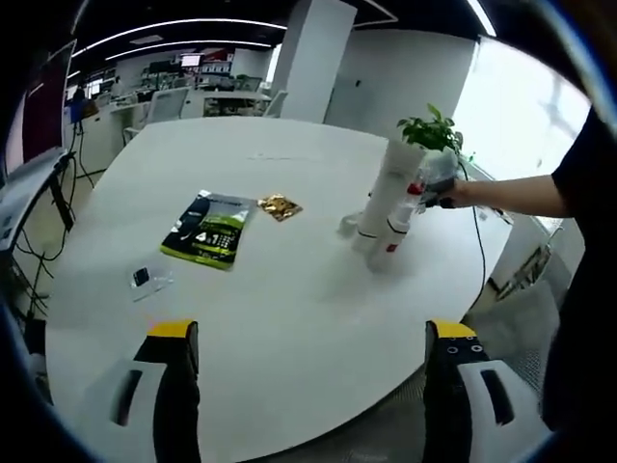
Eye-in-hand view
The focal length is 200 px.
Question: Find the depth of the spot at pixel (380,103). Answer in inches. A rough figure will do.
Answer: That's 100 in.

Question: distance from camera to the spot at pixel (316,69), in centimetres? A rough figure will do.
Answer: That's 225 cm.

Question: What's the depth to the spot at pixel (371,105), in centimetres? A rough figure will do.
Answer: Roughly 267 cm.

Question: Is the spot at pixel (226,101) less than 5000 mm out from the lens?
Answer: Yes

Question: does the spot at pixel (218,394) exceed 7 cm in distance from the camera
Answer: Yes

